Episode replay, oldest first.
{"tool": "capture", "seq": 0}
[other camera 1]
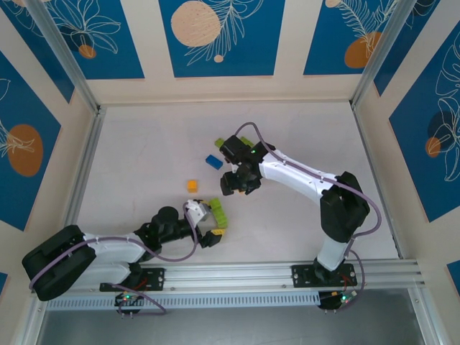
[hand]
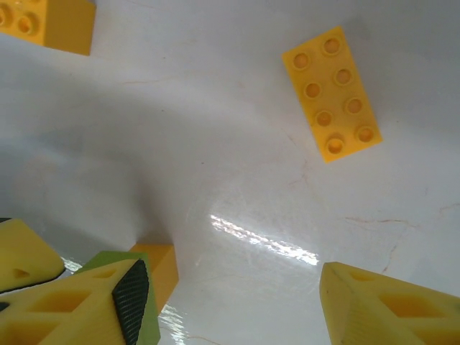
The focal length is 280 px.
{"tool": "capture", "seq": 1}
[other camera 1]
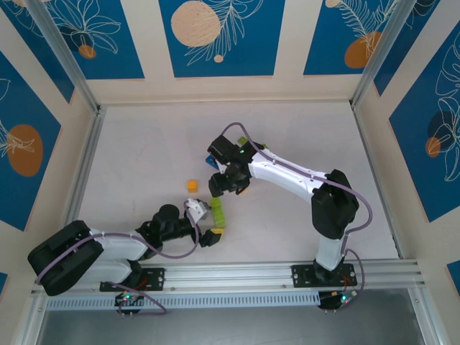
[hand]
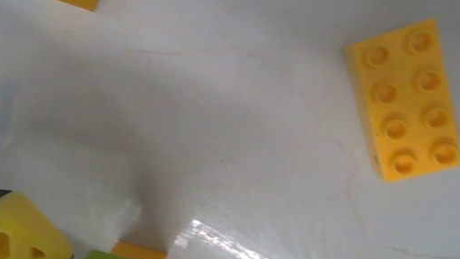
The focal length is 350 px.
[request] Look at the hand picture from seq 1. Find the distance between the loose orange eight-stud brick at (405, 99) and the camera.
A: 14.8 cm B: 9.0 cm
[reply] A
